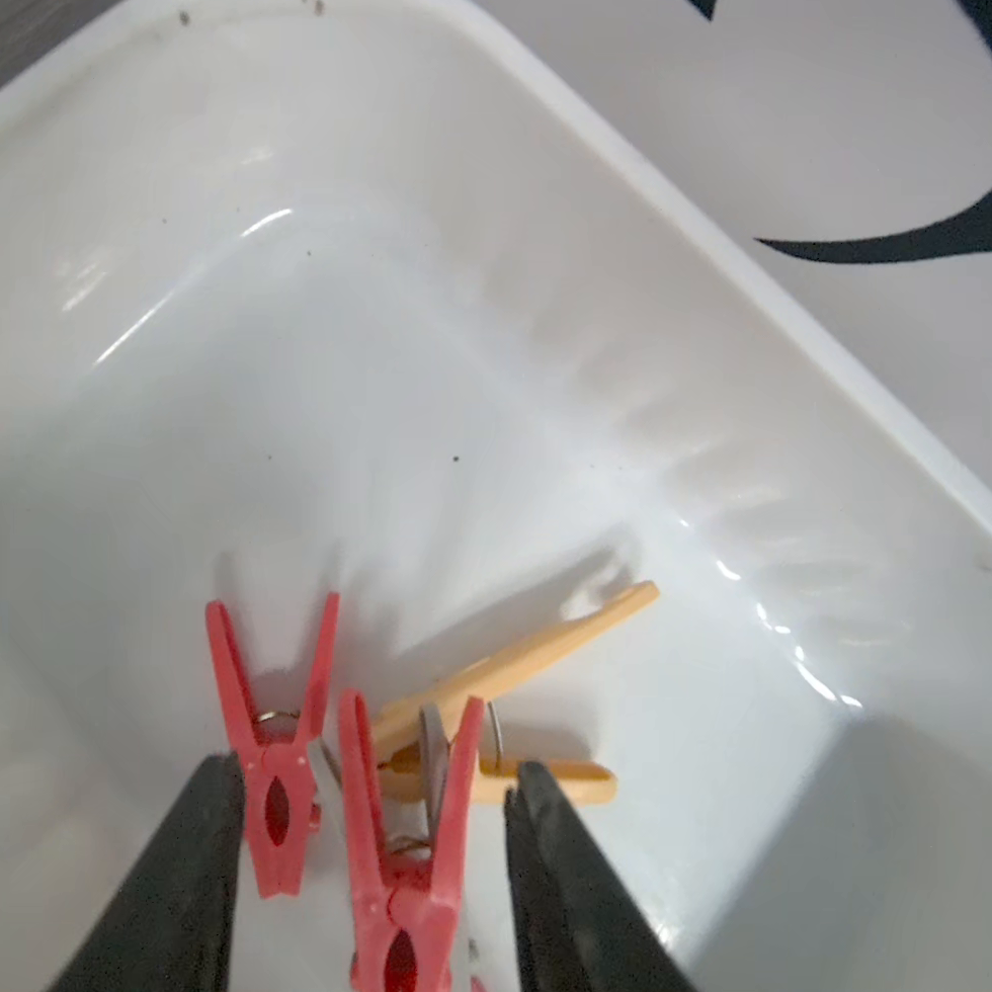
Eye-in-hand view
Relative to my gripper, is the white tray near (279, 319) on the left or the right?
Left.

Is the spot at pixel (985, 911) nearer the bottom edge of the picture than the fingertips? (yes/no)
Yes.

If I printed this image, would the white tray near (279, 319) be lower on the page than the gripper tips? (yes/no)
No.

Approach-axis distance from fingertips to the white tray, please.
9.3 cm.

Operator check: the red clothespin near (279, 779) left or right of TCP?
Left.

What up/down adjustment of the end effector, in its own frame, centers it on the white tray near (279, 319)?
Up 3.1 cm.

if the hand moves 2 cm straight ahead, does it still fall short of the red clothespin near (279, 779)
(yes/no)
Yes.

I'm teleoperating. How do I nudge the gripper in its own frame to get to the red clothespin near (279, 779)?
Left 2.5 cm / down 3.9 cm / forward 3.0 cm.

